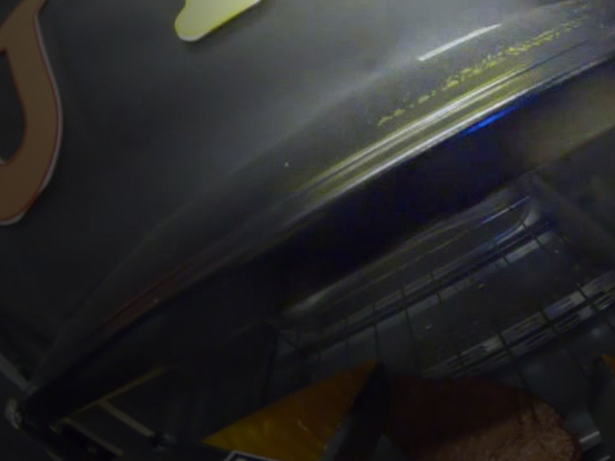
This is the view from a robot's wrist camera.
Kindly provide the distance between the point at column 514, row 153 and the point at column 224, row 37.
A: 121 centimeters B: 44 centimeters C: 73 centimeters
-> B
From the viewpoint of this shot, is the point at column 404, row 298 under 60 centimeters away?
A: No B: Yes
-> B
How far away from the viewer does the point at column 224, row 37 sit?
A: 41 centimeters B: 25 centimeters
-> A
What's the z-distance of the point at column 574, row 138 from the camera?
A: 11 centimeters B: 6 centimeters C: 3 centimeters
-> B
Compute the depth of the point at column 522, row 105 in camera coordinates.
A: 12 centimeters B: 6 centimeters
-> B
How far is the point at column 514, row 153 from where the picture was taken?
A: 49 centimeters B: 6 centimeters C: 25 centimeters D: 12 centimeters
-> B
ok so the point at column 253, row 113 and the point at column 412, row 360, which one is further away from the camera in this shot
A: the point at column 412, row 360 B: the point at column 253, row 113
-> B
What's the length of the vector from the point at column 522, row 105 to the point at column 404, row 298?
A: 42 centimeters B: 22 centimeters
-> B
